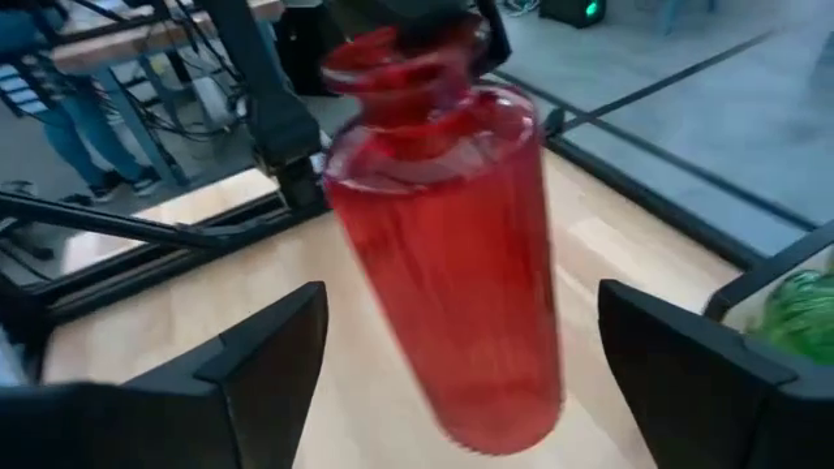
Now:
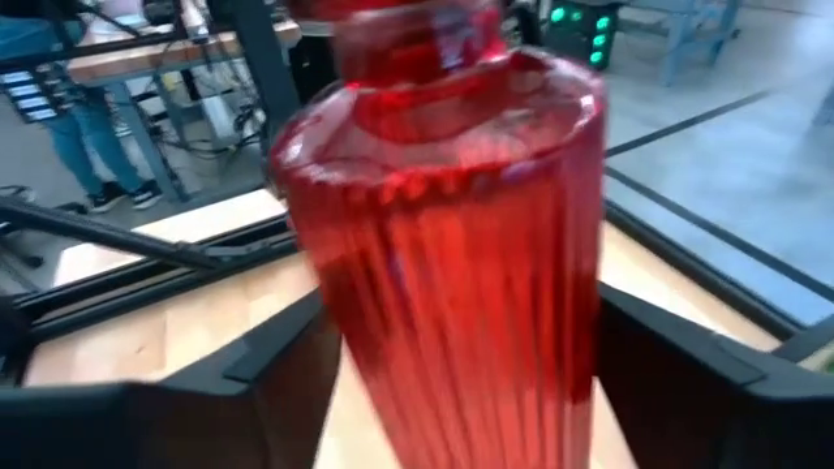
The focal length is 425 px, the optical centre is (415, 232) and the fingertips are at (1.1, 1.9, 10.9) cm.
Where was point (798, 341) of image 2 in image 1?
[756, 273]
